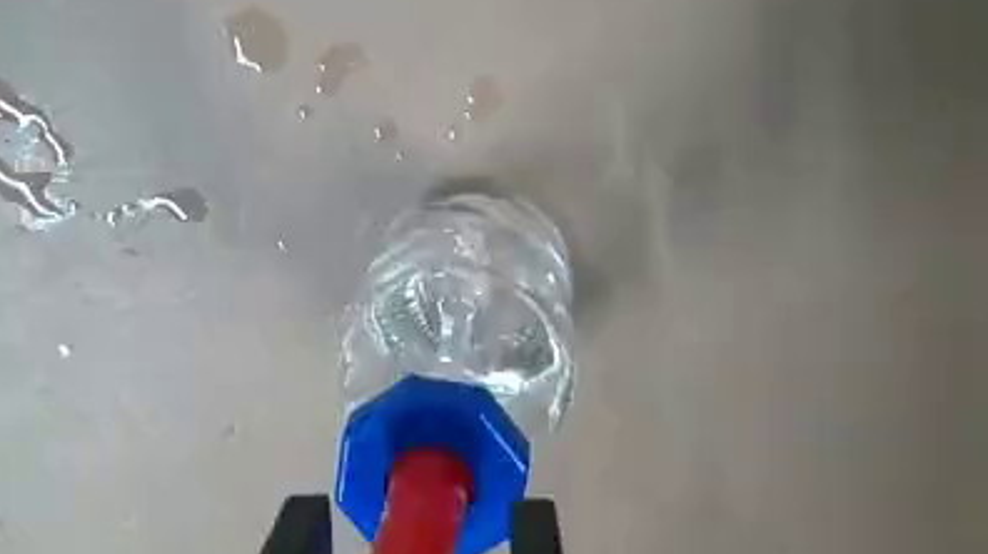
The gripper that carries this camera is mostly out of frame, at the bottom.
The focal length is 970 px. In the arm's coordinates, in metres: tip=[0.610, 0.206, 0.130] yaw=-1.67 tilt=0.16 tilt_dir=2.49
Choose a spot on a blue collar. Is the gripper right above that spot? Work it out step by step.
Blue collar: at (490, 445)
Where the gripper would land: (424, 544)
Gap right in the picture ≈ 0.008 m
Gap up in the picture ≈ 0.007 m
Picture right, in the arm's axes = (cos(yaw), sin(yaw)) = (cos(-1.67), sin(-1.67)) = (-0.099, -0.995)
Picture up, in the arm's axes = (-sin(yaw), cos(yaw)) = (0.995, -0.099)
Move = gap right * picture right + gap up * picture up = 0.008 * (-0.099, -0.995) + 0.007 * (0.995, -0.099) = (0.006, -0.009) m
New position = tip + move = (0.610, 0.206) + (0.006, -0.009) = (0.616, 0.197) m
Distance to move = sqrt(0.006^2 + (-0.009)^2) = 0.011 m
Lined up (within 0.02 m)? 0.011 < 0.02, so yes
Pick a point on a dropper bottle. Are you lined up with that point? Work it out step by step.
Dropper bottle: at (462, 303)
Where the gripper would land: (424, 544)
Gap right in the picture ≈ 0.000 m
Gap up in the picture ≈ 0.019 m
Picture right, in the arm's axes = (cos(yaw), sin(yaw)) = (cos(-1.67), sin(-1.67)) = (-0.099, -0.995)
Picture up, in the arm's axes = (-sin(yaw), cos(yaw)) = (0.995, -0.099)
Move = gap right * picture right + gap up * picture up = 0.000 * (-0.099, -0.995) + 0.019 * (0.995, -0.099) = (0.019, -0.002) m
New position = tip + move = (0.610, 0.206) + (0.019, -0.002) = (0.629, 0.204) m
Distance to move = sqrt(0.019^2 + (-0.002)^2) = 0.019 m
Lined up (within 0.02 m)? 0.019 < 0.02, so yes
